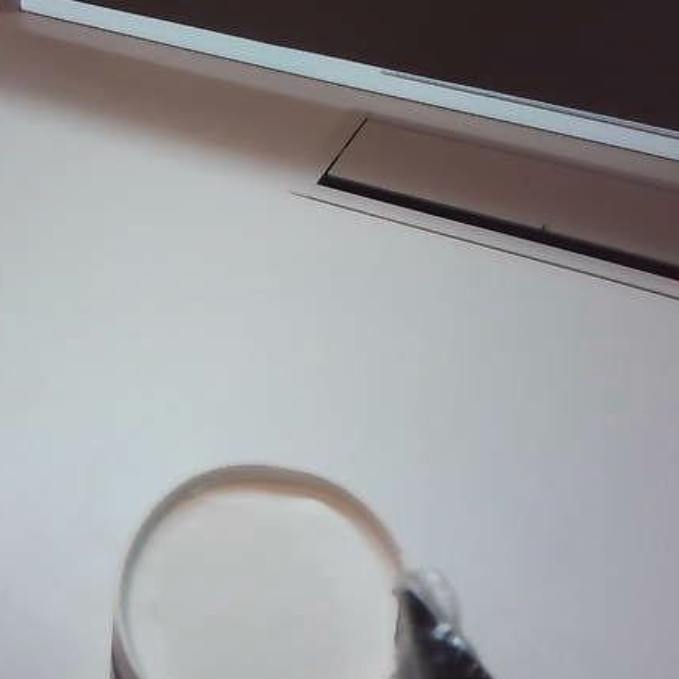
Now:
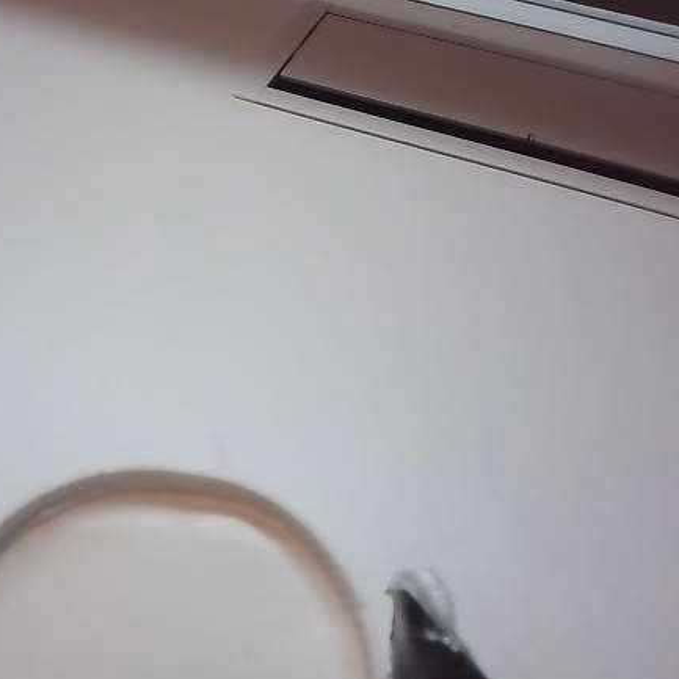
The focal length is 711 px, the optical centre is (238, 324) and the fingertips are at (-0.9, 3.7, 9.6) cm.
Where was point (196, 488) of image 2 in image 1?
[290, 479]
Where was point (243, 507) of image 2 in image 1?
[323, 493]
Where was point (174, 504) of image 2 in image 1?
[276, 489]
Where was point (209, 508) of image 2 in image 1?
[299, 494]
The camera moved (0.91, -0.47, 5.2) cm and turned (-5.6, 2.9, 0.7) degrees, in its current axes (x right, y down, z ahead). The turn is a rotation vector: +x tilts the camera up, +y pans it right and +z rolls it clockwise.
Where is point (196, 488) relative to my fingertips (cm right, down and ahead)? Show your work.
Same point in image 1: (290, 479)
Lens distortion: small
With the camera's turn undone = (290, 479) rotated by (5.6, -2.9, -0.7) degrees = (255, 407)
Shift in y = 407 - 488 = -81 px
Pixels from centre = 407 - 324 = 83 px
Depth = (focal length * move down - pixels from centre * move ahead) / shift = (711 * (-0.47) - 83 * 5.2) / (-81) = (-334.17 - 431.6) / (-81) = -765.77 / (-81) = 9.5 cm
Right of the camera = (x - centre x) * depth / focal length = (196 - 238) * 9.5 / 711 = -0.6 cm
Down from the camera = (y - centre y) * depth / focal length = (488 - 324) * 9.5 / 711 = 2.2 cm
Offset = (right, down, depth) - fingertips = (-0.6, 2.2, 9.5) - (-0.9, 3.7, 9.6) = (0.3, -1.5, -0.1) cm
Would closing now pinch that exact spot? maybe
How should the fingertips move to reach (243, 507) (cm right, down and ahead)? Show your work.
Same point in image 1: (323, 493)
Lens distortion: small
With the camera's turn undone = (323, 493) rotated by (5.6, -2.9, -0.7) degrees = (287, 420)
Shift in y = 420 - 507 = -87 px
Pixels from centre = 420 - 324 = 96 px
Depth = (focal length * move down - pixels from centre * move ahead) / shift = (711 * (-0.47) - 96 * 5.2) / (-87) = (-334.17 - 499.2) / (-87) = -833.37 / (-87) = 9.6 cm
Right of the camera = (x - centre x) * depth / focal length = (243 - 238) * 9.6 / 711 = 0.1 cm
Down from the camera = (y - centre y) * depth / focal length = (507 - 324) * 9.6 / 711 = 2.5 cm
Offset = (right, down, depth) - fingertips = (0.1, 2.5, 9.6) - (-0.9, 3.7, 9.6) = (1.0, -1.2, 0.0) cm
Would closing now pinch that exact spot? maybe
